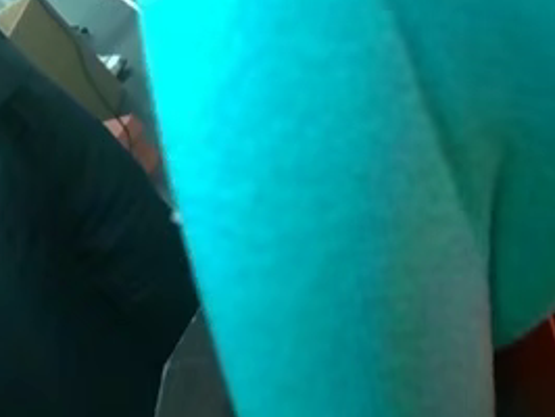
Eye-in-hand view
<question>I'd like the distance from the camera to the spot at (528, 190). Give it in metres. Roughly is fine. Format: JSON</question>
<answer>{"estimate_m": 0.06}</answer>
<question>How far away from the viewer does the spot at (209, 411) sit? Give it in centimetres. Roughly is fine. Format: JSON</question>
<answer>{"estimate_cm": 7}</answer>
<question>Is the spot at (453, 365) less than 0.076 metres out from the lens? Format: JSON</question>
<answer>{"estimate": true}</answer>
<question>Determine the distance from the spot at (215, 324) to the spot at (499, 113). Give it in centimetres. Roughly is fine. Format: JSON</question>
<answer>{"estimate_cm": 2}</answer>
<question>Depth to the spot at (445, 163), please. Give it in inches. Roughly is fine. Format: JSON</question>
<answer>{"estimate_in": 2}</answer>
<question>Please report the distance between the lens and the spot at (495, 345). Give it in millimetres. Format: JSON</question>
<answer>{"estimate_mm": 65}</answer>
